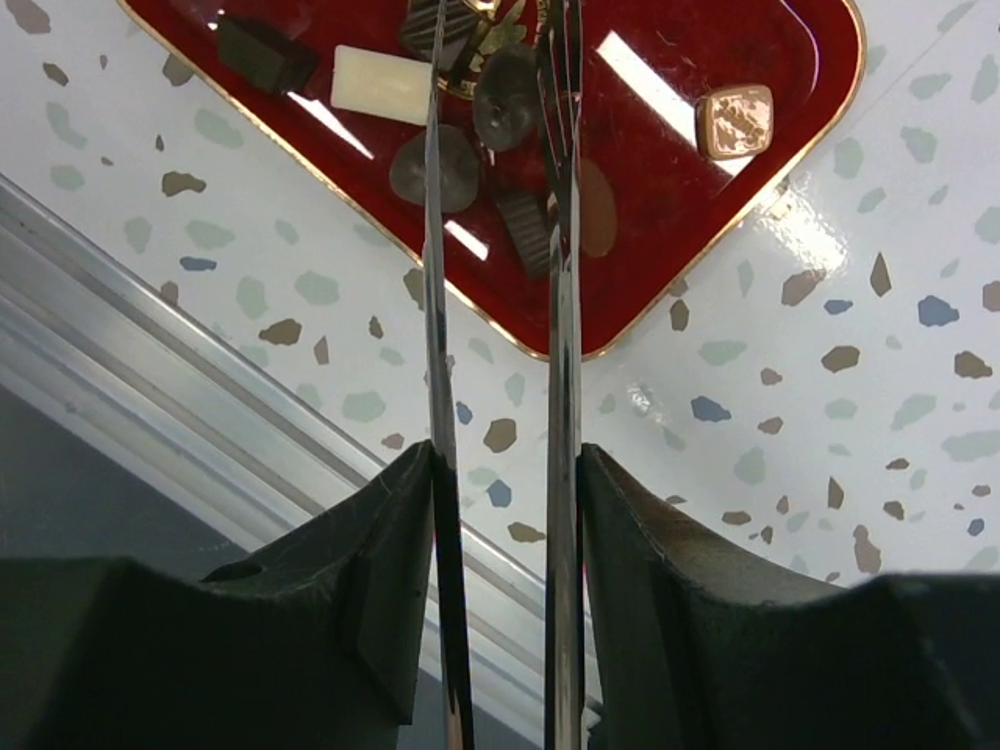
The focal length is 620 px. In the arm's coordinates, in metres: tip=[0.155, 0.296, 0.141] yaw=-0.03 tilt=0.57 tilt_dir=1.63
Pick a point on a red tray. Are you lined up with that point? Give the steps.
Red tray: at (675, 50)
Where the gripper would land: (525, 346)
Error right in the image ≈ 0.056 m
Error up in the image ≈ 0.112 m
Image right, in the arm's axes = (cos(yaw), sin(yaw)) = (cos(-0.03), sin(-0.03)) = (1.000, -0.030)
Image up, in the arm's axes = (-sin(yaw), cos(yaw)) = (0.030, 1.000)
Move = error right · image right + error up · image up = 0.056 · (1.000, -0.030) + 0.112 · (0.030, 1.000) = (0.059, 0.110) m
New position = tip + move = (0.155, 0.296) + (0.059, 0.110) = (0.214, 0.406) m
Distance to move = √(0.059² + 0.110²) = 0.125 m
Lined up (within 0.02 m)? 0.125 ≥ 0.02, so no
